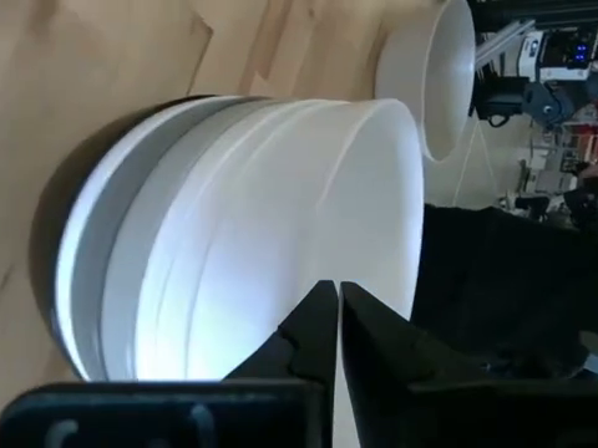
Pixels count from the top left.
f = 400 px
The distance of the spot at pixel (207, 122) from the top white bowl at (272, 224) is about 0.05 m.
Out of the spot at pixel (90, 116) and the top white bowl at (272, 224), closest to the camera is the top white bowl at (272, 224).
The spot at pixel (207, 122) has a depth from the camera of 0.14 m.
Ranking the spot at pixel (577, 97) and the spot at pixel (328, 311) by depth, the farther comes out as the spot at pixel (577, 97).
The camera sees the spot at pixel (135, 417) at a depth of 0.04 m.
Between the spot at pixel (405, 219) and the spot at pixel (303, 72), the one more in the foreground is the spot at pixel (405, 219).
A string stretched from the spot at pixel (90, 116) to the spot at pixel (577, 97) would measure 0.76 m.
